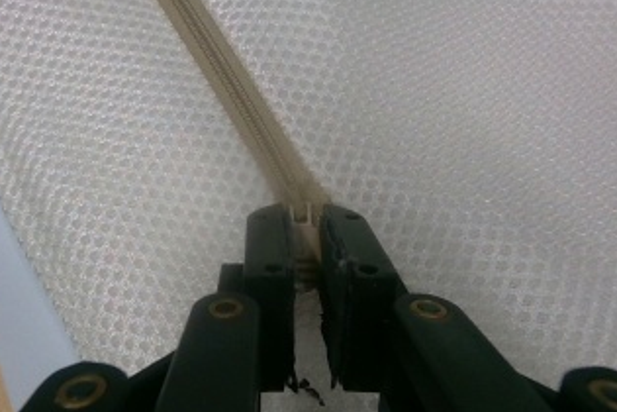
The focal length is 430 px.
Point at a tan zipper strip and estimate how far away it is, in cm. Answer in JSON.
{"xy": [296, 189], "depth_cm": 11.3}
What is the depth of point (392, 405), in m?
0.07
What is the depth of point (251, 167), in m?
0.12
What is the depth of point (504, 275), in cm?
10.6
